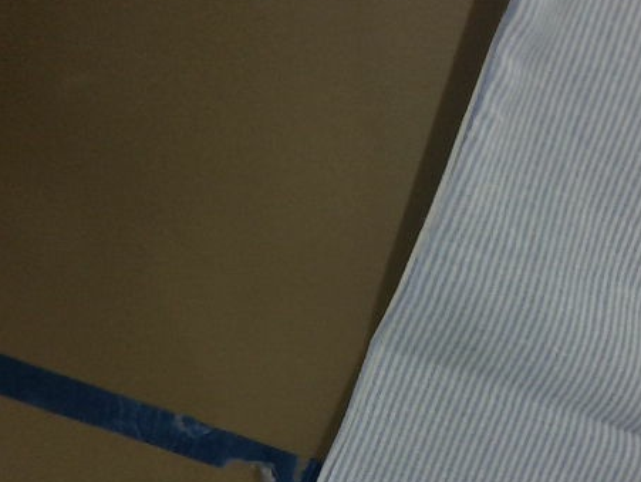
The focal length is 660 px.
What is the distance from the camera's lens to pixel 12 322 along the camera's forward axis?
183mm

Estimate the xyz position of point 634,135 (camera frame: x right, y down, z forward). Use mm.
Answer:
(99, -33, 204)

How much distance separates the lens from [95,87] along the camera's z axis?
183 mm

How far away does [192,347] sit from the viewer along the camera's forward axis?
0.188 m

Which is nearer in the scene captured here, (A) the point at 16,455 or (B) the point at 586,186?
(A) the point at 16,455

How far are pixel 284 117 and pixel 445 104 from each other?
0.154ft

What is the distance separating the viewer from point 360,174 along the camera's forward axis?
0.622 ft

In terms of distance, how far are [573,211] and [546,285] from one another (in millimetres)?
25

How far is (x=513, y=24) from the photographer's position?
19.5 centimetres

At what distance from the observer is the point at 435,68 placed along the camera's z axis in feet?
0.625

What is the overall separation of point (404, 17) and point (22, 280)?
0.128m

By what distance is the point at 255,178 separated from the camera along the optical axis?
188mm

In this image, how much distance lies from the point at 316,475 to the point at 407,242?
73mm

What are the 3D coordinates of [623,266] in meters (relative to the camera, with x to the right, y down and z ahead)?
(0.096, 0.008, 0.205)

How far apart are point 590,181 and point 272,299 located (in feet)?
0.347

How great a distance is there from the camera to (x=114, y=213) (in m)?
0.185

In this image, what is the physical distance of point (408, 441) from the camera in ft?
0.637

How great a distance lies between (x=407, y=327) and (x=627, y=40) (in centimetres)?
11.3

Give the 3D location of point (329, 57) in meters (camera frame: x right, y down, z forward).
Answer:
(0.003, -0.051, 0.188)
